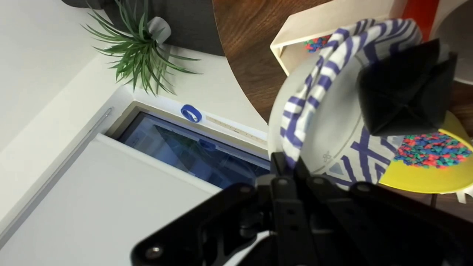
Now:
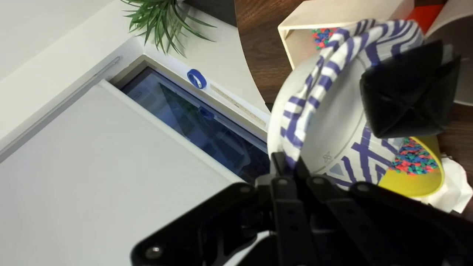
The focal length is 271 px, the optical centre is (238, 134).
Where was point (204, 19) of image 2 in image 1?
[186, 54]
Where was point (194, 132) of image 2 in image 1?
[196, 165]
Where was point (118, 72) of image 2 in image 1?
[112, 123]
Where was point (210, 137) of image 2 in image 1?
[214, 167]
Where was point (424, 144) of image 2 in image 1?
[451, 133]
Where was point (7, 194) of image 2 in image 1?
out of view
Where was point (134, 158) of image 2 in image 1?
[143, 206]
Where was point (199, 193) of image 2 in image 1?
hidden
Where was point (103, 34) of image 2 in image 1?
[91, 89]
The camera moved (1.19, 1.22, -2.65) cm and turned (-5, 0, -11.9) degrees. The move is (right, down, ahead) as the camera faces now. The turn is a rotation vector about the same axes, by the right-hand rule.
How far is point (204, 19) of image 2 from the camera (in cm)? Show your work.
In image 1: (186, 54)
Lens distortion: small
Without the rotation = (186, 54) rotated by (5, 0, 11.9) degrees = (205, 18)
Disparity in x = 205 − 204 = 1 px, too small to triangulate
Depth ≈ 121.4 cm
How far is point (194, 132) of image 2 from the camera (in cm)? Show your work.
In image 1: (196, 165)
Lens distortion: small
Without the rotation = (196, 165) rotated by (5, 0, 11.9) degrees = (193, 132)
Disparity in x = 193 − 194 = -1 px, too small to triangulate
Depth ≈ 143.1 cm
